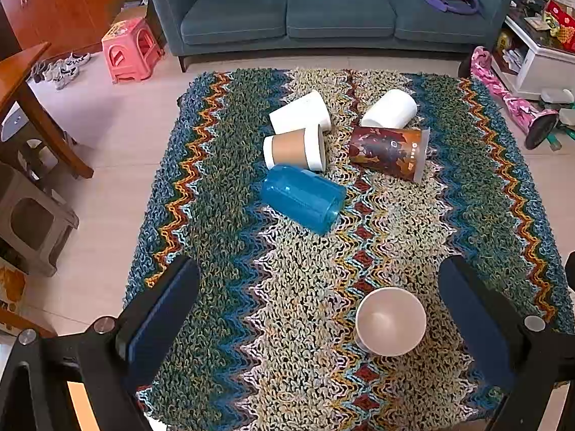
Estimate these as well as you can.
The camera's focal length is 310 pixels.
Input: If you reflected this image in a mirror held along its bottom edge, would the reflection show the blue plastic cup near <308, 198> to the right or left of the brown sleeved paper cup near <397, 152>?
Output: left
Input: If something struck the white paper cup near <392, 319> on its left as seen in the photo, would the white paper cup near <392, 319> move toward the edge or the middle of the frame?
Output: the edge
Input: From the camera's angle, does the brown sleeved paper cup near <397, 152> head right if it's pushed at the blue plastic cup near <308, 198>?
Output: no
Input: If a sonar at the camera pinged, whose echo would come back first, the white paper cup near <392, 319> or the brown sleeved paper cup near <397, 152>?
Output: the white paper cup
